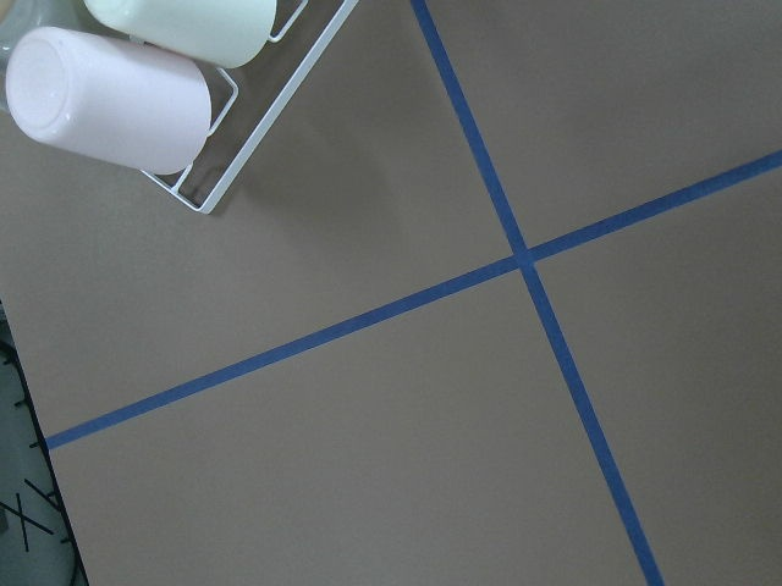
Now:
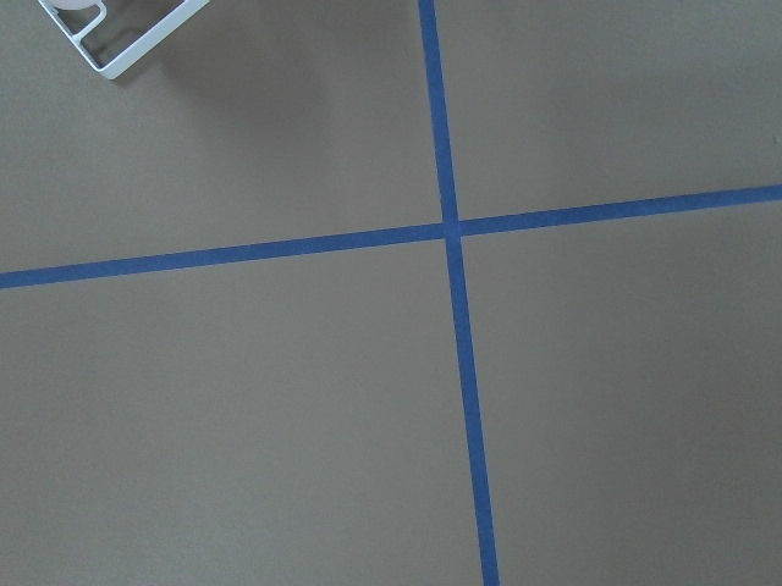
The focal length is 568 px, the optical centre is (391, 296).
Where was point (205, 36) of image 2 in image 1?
[273, 156]
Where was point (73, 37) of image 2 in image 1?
[172, 189]
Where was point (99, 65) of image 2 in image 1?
[197, 205]
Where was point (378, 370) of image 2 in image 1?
[491, 400]
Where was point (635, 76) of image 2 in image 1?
[654, 77]
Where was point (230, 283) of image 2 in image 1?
[344, 356]
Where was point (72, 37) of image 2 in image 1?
[171, 189]
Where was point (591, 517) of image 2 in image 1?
[733, 492]
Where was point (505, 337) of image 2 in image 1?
[600, 342]
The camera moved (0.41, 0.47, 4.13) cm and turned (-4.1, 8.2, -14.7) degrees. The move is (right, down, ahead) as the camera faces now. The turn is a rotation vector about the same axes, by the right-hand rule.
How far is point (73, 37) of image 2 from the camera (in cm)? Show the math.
Same point in image 1: (172, 189)
Lens distortion: small
With the camera's turn undone = (172, 189) rotated by (4.1, -8.2, 14.7) degrees = (112, 70)
Shift in x = 112 - 73 = 39 px
Pixels from centre = 112 - 391 = -279 px
Depth = (focal length * move right - pixels from centre * move ahead) / shift = (568 * 0.41 - (-279) * 4.13) / 39 = (232.88 - (-1152.27)) / 39 = 1385.15 / 39 = 35.5 cm
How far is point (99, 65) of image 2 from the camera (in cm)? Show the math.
Same point in image 1: (197, 205)
Lens distortion: small
With the camera's turn undone = (197, 205) rotated by (4.1, -8.2, 14.7) degrees = (135, 95)
Shift in x = 135 - 99 = 36 px
Pixels from centre = 135 - 391 = -256 px
Depth = (focal length * move right - pixels from centre * move ahead) / shift = (568 * 0.41 - (-256) * 4.13) / 36 = (232.88 - (-1057.28)) / 36 = 1290.16 / 36 = 35.8 cm
